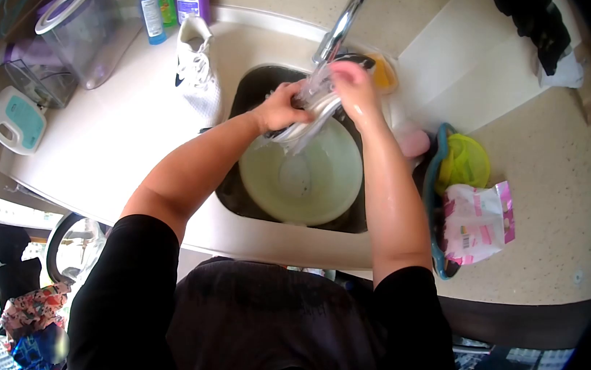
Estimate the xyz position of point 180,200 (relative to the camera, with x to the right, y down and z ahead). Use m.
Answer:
(-0.140, 0.020, 0.246)

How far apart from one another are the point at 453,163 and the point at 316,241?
0.421 meters

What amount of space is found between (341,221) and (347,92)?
38.7 cm

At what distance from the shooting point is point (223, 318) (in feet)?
0.609

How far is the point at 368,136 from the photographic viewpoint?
0.289m

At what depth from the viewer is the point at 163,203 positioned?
227mm

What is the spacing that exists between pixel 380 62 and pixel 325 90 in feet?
1.023

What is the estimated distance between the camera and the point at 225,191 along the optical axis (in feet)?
1.836

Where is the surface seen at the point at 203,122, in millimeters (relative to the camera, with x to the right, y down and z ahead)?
(-162, -111, 362)

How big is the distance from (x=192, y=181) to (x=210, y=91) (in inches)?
8.37

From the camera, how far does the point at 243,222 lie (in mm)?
399

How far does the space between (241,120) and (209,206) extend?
0.560 ft

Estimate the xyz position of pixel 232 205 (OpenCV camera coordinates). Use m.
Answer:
(-0.160, 0.053, 0.555)

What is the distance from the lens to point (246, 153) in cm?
50.7

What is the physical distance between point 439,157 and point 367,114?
0.291 metres

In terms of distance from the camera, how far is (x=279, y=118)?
1.136 feet

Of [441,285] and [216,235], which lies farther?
[441,285]

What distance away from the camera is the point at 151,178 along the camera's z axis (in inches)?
9.30

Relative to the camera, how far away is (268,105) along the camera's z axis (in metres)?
0.350

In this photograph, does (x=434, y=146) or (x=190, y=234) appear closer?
(x=190, y=234)
